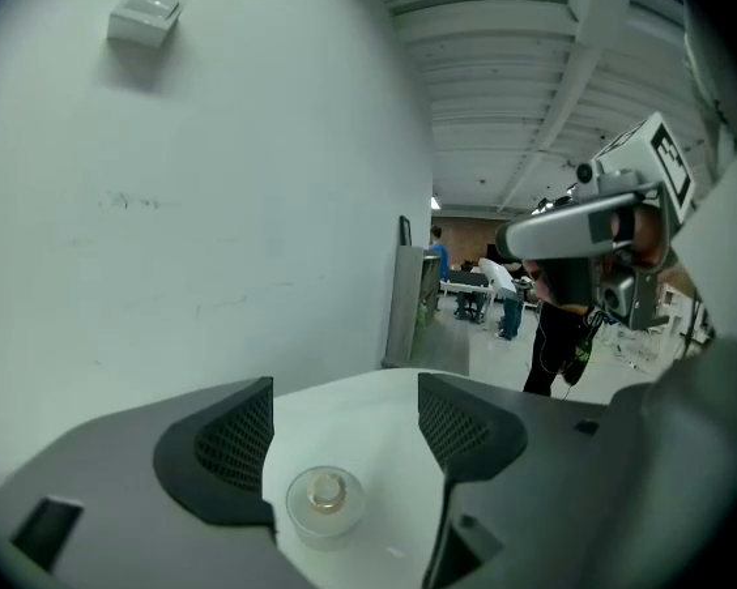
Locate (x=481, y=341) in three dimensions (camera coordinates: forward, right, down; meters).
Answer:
(3.041, 1.871, 0.782)

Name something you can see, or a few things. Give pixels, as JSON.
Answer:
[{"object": "bottle", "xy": [324, 503]}]

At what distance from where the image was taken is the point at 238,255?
0.902ft

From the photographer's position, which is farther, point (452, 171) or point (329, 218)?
point (452, 171)

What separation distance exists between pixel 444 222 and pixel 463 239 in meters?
0.715

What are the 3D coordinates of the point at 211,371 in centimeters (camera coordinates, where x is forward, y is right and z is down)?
(25.3, -25.3, 13.0)

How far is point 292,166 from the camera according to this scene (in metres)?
0.330

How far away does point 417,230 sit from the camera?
130.6cm

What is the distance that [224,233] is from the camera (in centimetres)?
24.5

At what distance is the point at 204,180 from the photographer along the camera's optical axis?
197 mm

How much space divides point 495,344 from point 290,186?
3602 millimetres

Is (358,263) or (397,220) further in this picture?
(397,220)

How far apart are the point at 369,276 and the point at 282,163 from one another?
0.489m

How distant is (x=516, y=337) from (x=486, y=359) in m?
1.310

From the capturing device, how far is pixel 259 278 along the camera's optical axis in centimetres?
32.1

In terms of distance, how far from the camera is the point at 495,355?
2590mm

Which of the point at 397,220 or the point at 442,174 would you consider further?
the point at 442,174

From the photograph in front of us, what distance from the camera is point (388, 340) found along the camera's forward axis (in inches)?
43.22
